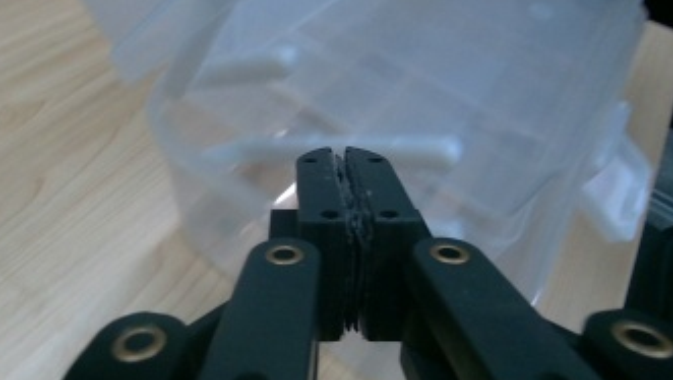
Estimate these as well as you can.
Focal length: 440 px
<question>What distance separates the surface at <137, 222> from the camera? (Unit: millimetres)</question>
<answer>271 millimeters</answer>
<question>which one closer to camera, the surface at <15, 196> or the surface at <631, 92>?</question>
<answer>The surface at <15, 196></answer>
<question>From where this photo was taken, how far away is the surface at <3, 70>? (Unit: millimetres)</question>
<answer>331 millimeters</answer>
<question>The surface at <389, 198> is how far from the camera? (Unit: millimetres)</question>
<answer>94 millimeters</answer>
<question>How much distance separates the camera from the surface at <3, 143>? (Unit: millimetres)</question>
<answer>289 millimeters</answer>
